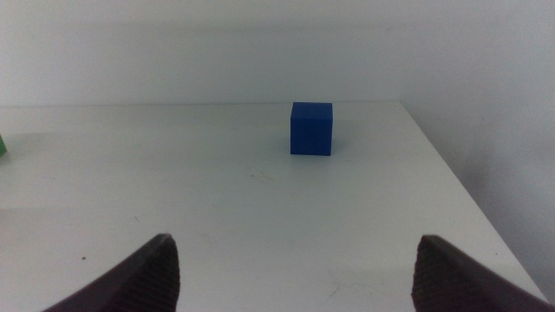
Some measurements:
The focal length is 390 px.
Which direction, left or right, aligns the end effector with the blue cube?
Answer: right
